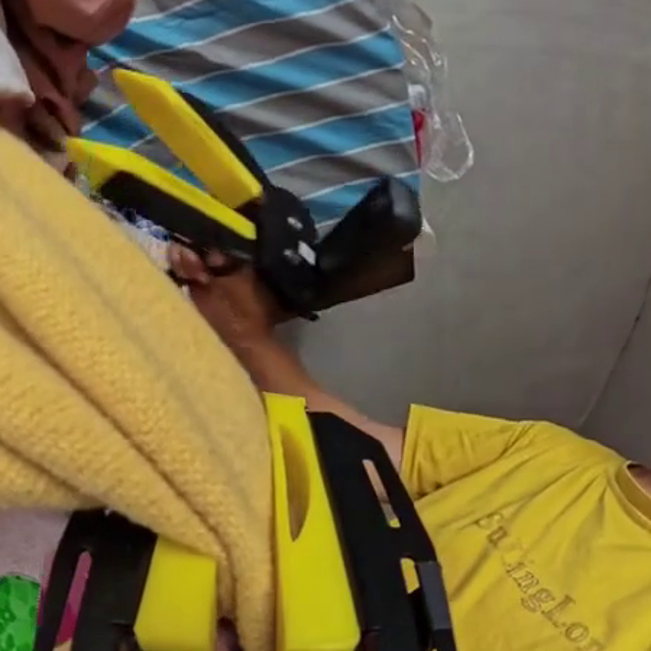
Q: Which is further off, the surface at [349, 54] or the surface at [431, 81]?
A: surface at [431, 81]
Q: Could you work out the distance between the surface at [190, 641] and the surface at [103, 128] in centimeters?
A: 74.1
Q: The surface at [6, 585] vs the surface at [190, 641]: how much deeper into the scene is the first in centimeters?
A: 15.4
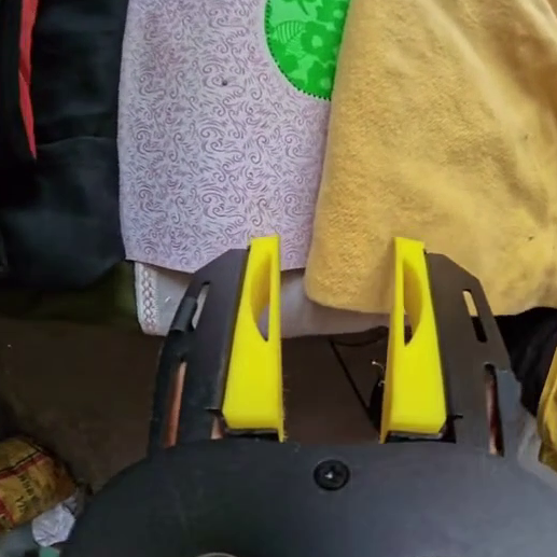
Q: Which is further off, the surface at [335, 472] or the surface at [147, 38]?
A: surface at [147, 38]
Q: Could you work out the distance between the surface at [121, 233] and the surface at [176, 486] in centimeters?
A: 15.0
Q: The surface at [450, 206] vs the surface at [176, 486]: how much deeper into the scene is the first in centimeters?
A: 9.5
